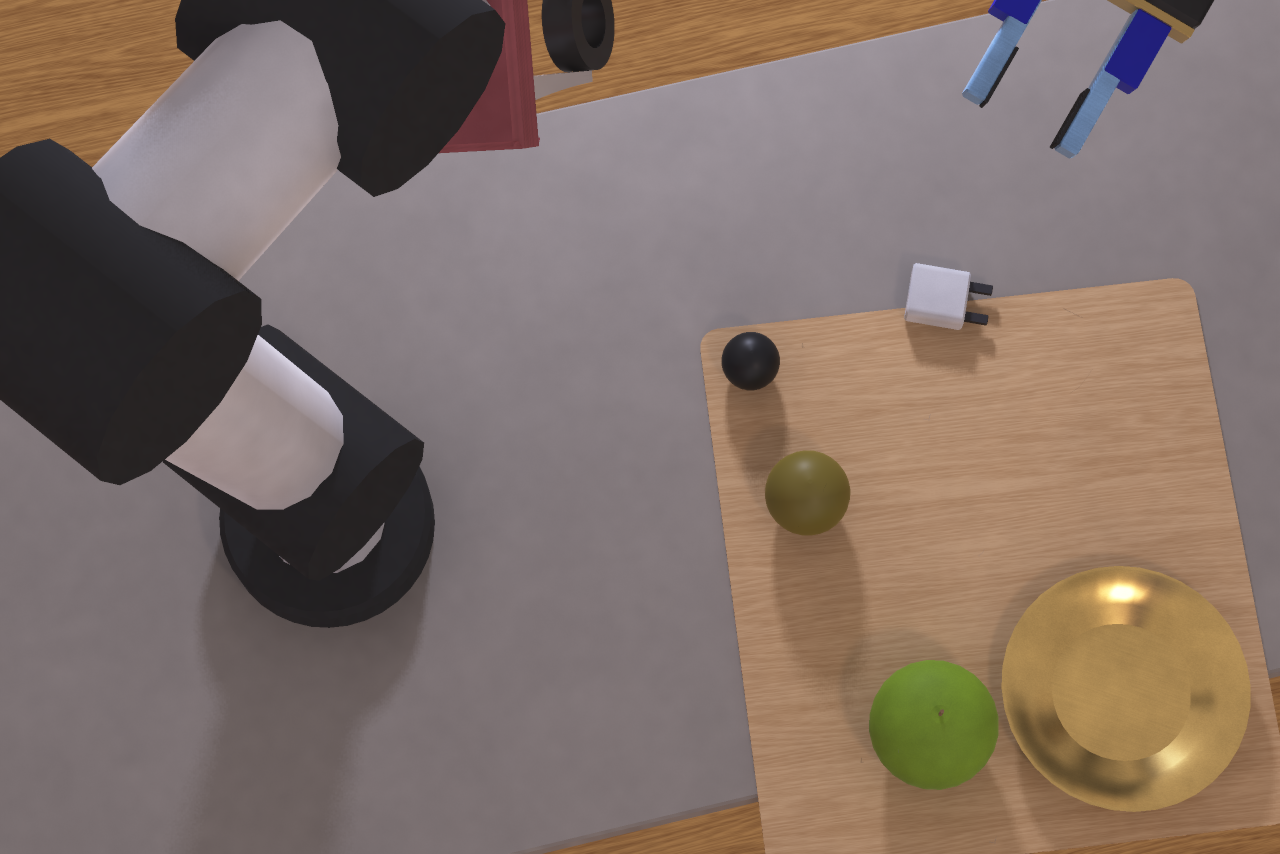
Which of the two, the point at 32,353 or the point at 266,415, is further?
the point at 266,415

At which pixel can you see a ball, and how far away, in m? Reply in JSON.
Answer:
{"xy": [750, 361], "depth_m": 1.645}

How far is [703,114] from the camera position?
1742 mm

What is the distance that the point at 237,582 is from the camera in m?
1.645

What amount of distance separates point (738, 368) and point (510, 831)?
1.122 feet

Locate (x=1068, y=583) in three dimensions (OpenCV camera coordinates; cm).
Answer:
(28.3, 10.3, 161.9)

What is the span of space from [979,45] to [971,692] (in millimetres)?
488

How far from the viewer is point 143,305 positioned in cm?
104.4

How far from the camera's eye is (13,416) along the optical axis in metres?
1.680

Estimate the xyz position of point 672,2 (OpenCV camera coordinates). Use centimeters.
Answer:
(3.7, -48.0, 277.1)

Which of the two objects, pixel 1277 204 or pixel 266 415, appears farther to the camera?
pixel 1277 204

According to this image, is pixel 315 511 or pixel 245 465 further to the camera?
pixel 315 511

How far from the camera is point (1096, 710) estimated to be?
1.611 m

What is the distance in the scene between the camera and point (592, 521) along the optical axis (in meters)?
1.656

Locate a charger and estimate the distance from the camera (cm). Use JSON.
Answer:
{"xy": [942, 297], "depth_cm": 167.8}

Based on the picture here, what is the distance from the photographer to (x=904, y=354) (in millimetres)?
1687

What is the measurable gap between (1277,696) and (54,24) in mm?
1528

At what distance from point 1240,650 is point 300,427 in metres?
0.654

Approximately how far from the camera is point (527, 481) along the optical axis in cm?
166.4
